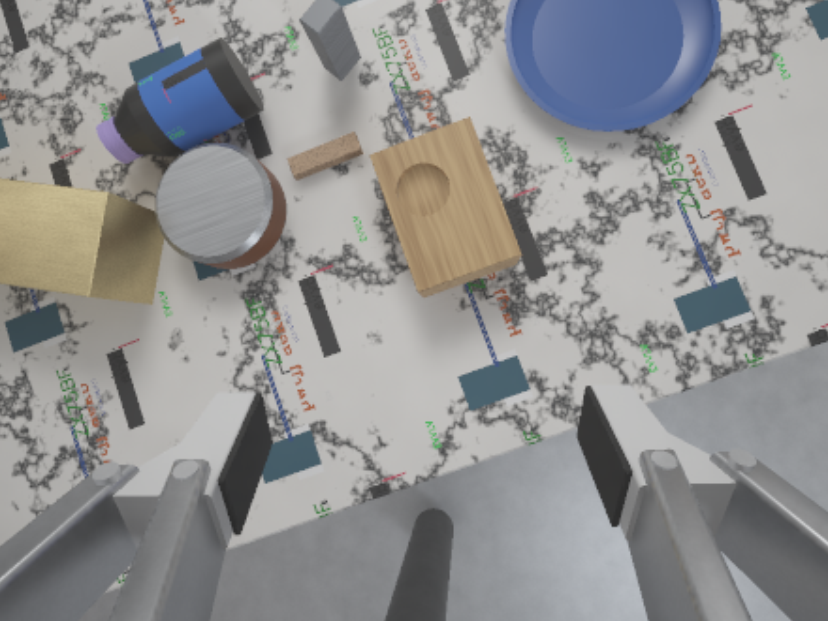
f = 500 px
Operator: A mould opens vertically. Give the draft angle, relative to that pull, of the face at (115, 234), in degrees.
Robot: approx. 0°
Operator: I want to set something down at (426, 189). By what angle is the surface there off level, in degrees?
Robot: approx. 0°
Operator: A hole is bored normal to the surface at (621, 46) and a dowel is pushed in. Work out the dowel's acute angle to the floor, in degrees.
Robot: approx. 90°
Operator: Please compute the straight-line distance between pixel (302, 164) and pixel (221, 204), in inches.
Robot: approx. 2.5 inches
